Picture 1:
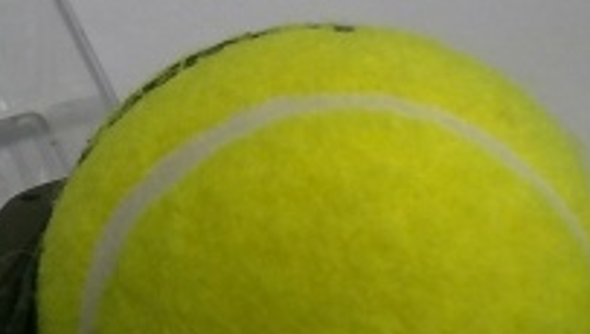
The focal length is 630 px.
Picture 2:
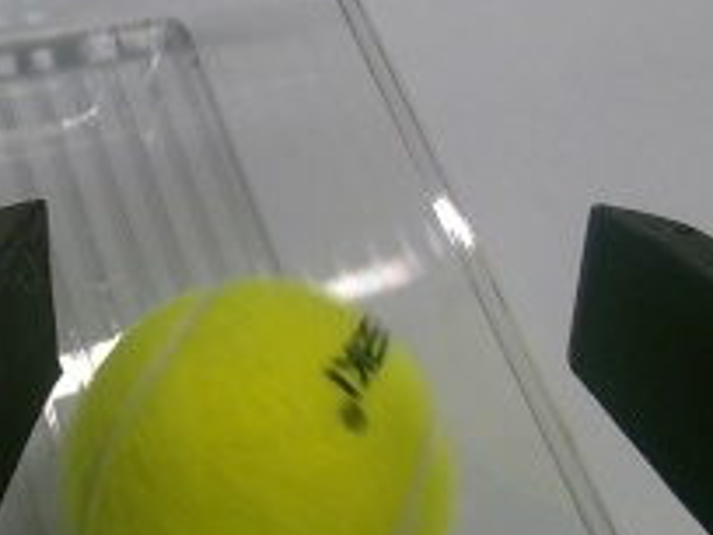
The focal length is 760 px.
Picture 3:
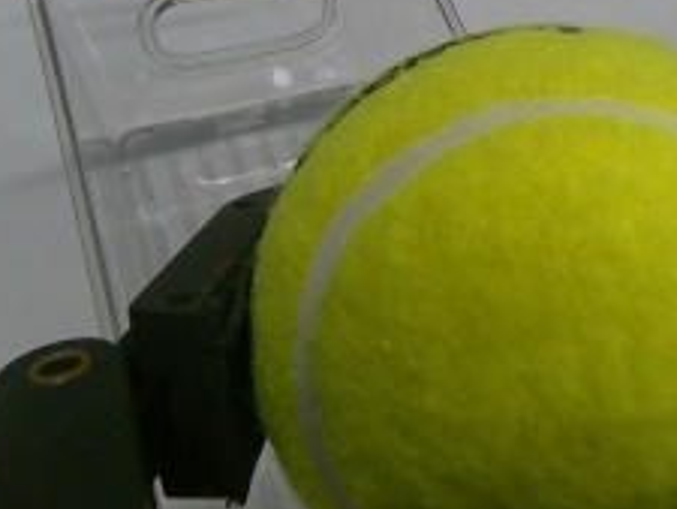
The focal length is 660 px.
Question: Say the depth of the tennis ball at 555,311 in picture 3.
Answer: Somewhere near 1.6 inches.

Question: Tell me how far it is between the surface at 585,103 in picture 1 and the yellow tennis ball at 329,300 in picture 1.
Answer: About 13.7 inches, straight-line.

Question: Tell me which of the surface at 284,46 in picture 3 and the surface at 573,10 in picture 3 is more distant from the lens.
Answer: Probably the surface at 573,10 in picture 3.

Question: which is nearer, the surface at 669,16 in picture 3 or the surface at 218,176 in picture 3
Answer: The surface at 218,176 in picture 3 is nearer.

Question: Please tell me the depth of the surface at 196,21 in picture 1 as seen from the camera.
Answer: Roughly 11.9 inches from the viewpoint.

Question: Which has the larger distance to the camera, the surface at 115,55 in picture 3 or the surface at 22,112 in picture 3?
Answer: Looks like the surface at 22,112 in picture 3.

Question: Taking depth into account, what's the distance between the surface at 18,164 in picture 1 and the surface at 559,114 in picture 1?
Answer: Approximately 10.5 inches.

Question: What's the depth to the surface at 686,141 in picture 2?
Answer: Roughly 10.9 inches from the viewpoint.

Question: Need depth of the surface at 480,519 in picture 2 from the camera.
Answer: Looks like 7.9 inches.

